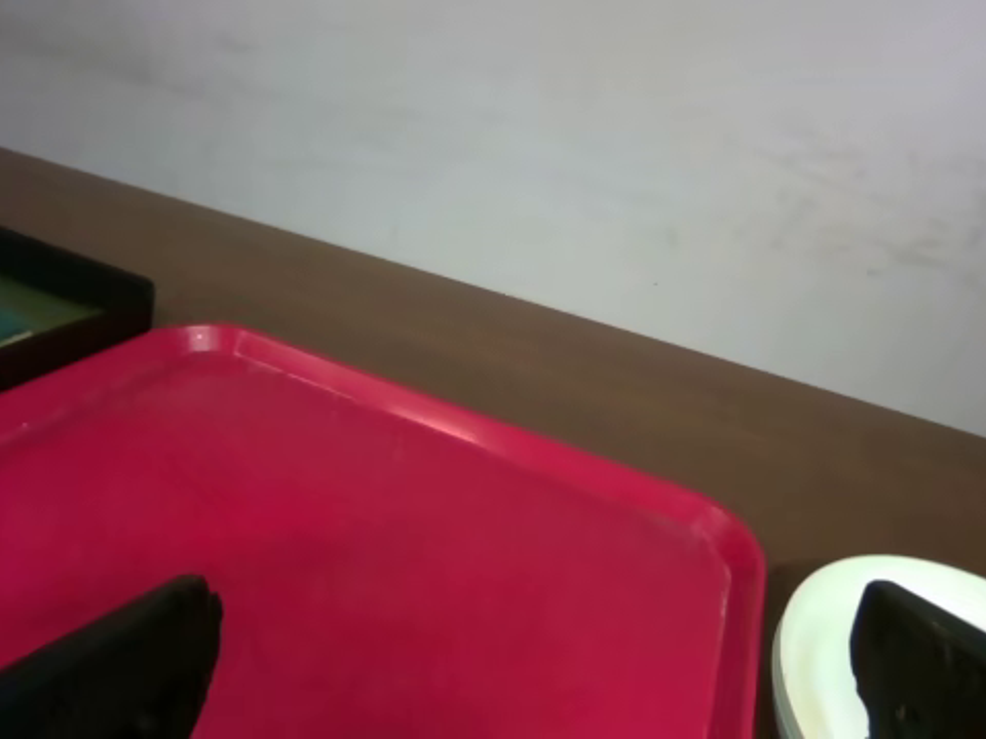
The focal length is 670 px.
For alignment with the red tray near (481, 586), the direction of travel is left.
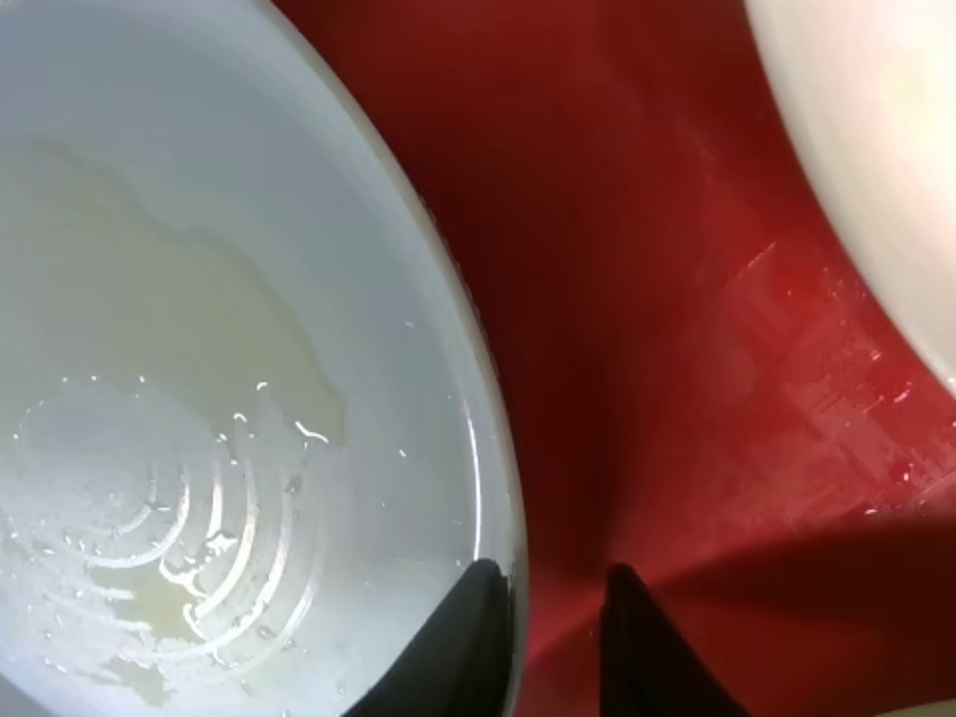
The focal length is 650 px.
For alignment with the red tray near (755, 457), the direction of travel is right.
